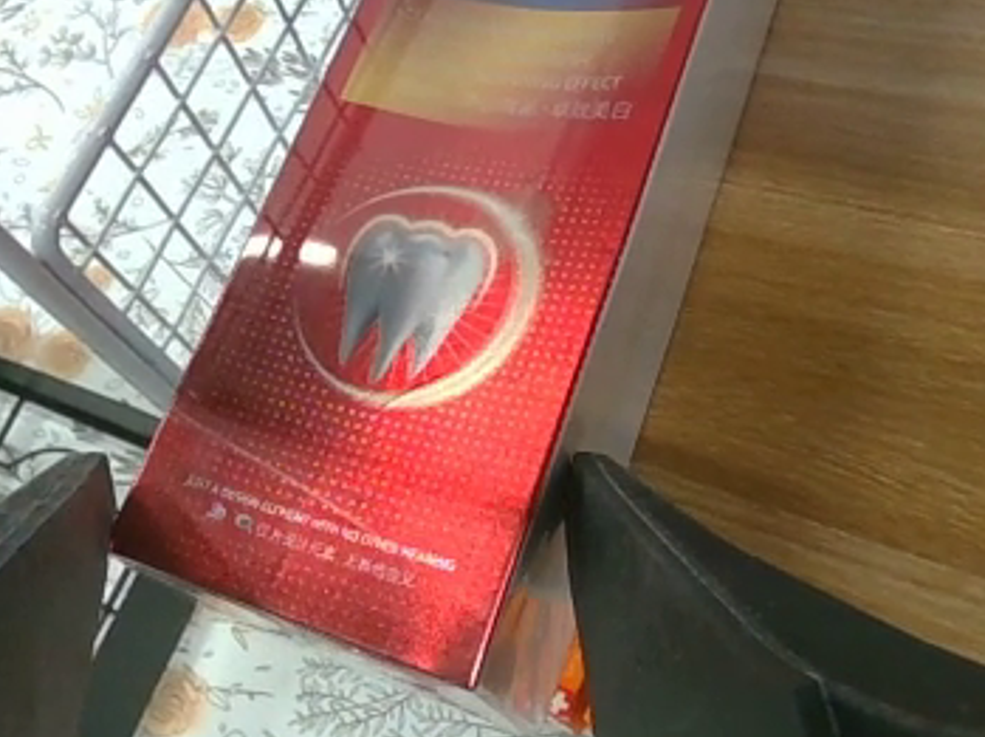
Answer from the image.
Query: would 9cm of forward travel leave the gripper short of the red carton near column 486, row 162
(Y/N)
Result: N
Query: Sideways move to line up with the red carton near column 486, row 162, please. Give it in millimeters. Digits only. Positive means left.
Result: -21
